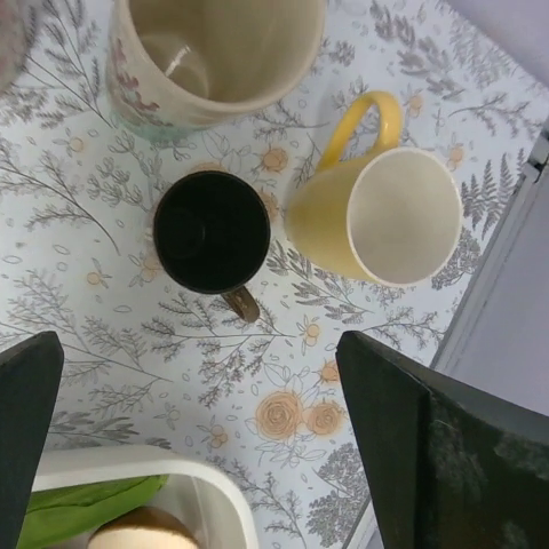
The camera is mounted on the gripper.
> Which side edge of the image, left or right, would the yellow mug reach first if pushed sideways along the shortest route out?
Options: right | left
right
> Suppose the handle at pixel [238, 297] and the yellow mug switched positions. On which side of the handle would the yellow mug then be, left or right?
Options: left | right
left
